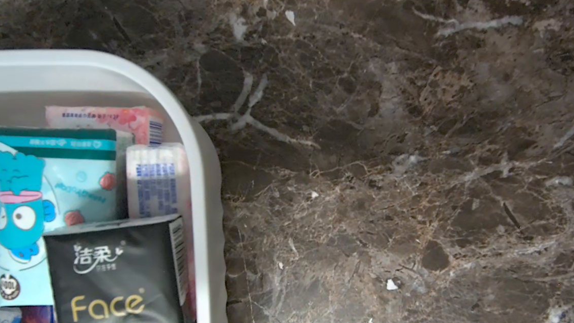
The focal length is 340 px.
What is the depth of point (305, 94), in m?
0.201
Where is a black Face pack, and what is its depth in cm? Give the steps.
Position in the image: (114, 263)
Edges: (56, 315), (182, 300)
Apparent size = sqrt((182 - 56)**2 + (315 - 300)**2) = 127 px
True size ~ 4.7 cm
Distance = focal length * true size / apparent size = 340 * 4.7 / 127 = 12.6 cm
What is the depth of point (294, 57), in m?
0.199
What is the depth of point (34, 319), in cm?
18.5
